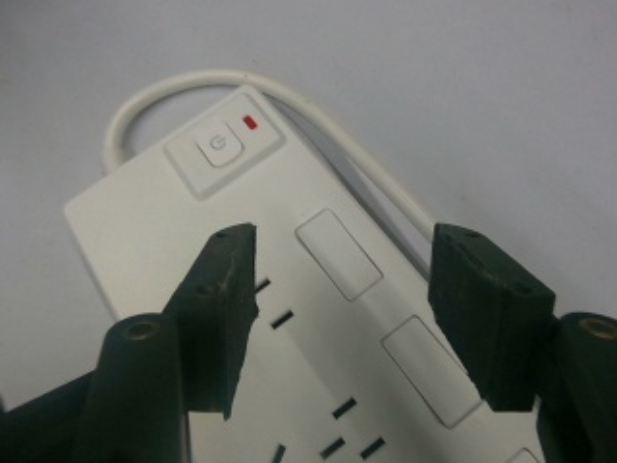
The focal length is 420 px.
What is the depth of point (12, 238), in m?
0.174
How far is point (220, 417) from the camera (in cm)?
12.0
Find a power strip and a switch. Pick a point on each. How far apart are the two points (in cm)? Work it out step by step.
Power strip: pixel (355, 392), depth ≈ 11.7 cm
Switch: pixel (216, 139), depth ≈ 14.7 cm
Gap across the image ≈ 8.9 cm
Depth gap = 14.7 - 11.7 = 3.0 cm
Distance = √(gap across the image² + depth gap²) = √(8.9² + 3.0²) = 9.4 cm
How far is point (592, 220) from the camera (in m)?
0.151
